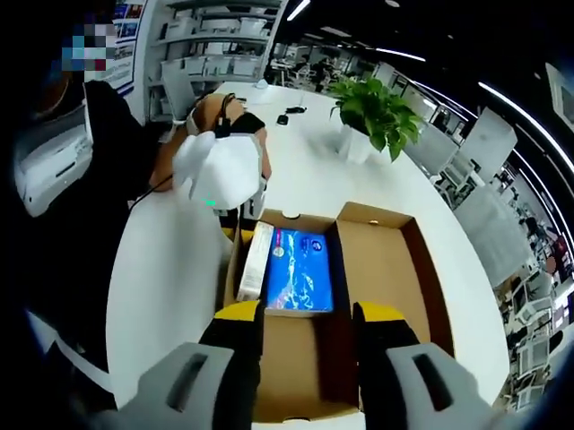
[request] The blue tissue pack width? Round it.
[reply] 0.09m.
[request] quick check: the blue tissue pack or the potted plant closer to cam?
[reply] The blue tissue pack.
[request] In the actual world, the blue tissue pack at [298, 263] is how far from the potted plant at [375, 116]? Round it.
[reply] 0.51m.
